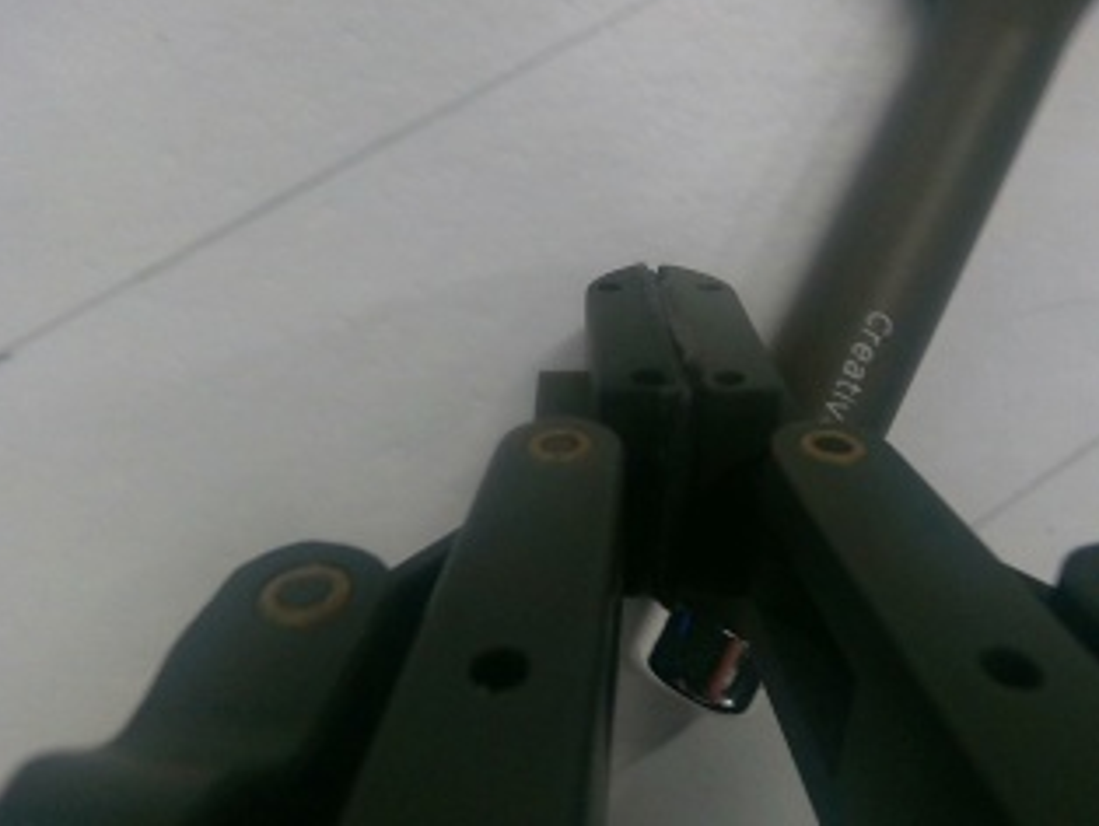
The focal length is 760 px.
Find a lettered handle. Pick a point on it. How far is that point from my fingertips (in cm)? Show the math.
Where the fingertips would meet: at (635, 373), depth ~ 10.8 cm
Lettered handle: at (915, 215), depth ~ 10.5 cm
Forward = object depth - fingertip depth = 10.5 - 10.8 = -0.3 cm
Right of the fingertips ~ 3.9 cm
Down from the fingertips ~ -2.2 cm
Total distance = sqrt(forward**2 + right**2 + down**2) = sqrt((-0.3)**2 + 3.9**2 + (-2.2)**2) = 4.5 cm
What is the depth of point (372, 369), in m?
0.106
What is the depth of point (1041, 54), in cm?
10.5
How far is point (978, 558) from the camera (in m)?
0.064
